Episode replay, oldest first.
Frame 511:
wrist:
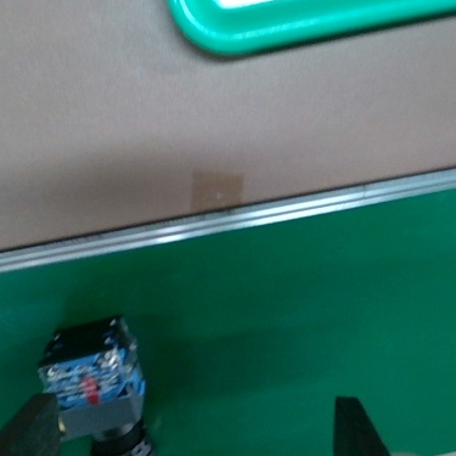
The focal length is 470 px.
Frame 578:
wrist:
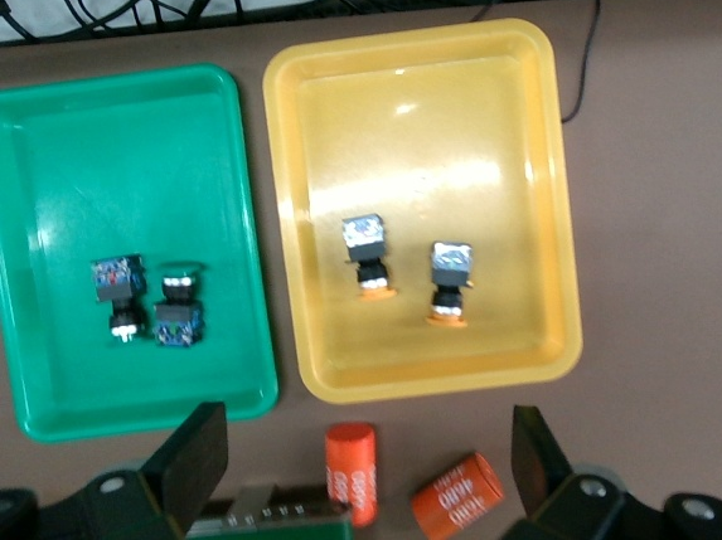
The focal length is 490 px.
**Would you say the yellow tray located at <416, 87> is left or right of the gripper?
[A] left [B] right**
[B] right

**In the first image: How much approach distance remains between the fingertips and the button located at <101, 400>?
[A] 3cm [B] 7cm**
[A] 3cm

